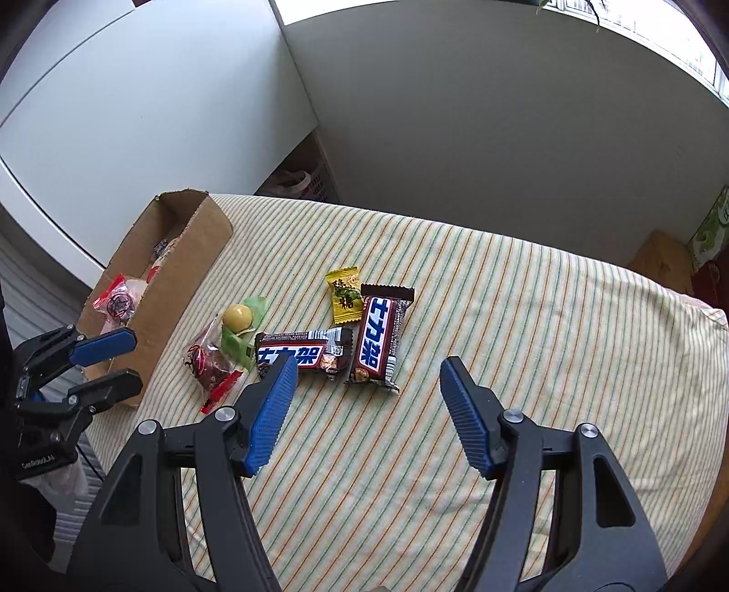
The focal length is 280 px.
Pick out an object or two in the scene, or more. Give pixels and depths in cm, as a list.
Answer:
- small yellow candy [345,293]: 22.1 cm
- striped counter [524,318]: 18.4 cm
- yellow ball [238,318]: 23.0 cm

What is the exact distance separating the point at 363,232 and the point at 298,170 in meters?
0.64

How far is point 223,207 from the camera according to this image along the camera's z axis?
1.130ft

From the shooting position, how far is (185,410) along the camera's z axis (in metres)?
0.20

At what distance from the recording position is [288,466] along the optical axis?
16.9 cm

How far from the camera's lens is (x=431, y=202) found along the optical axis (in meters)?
0.77

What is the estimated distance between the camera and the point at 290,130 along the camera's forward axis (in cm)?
60.5

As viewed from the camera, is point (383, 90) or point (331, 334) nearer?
point (331, 334)

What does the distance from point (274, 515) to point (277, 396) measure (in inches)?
5.76

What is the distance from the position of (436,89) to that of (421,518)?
2.184ft

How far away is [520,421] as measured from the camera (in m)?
0.07

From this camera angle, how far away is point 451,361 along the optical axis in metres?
0.11

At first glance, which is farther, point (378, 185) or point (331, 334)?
point (378, 185)

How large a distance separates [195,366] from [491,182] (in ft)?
2.30

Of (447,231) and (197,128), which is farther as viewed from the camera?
(197,128)

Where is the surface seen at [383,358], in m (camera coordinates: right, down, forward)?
(0.011, 0.046, 0.178)

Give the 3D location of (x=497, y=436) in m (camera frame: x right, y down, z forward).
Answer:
(0.039, 0.044, 0.067)

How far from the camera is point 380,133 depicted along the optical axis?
0.63 metres
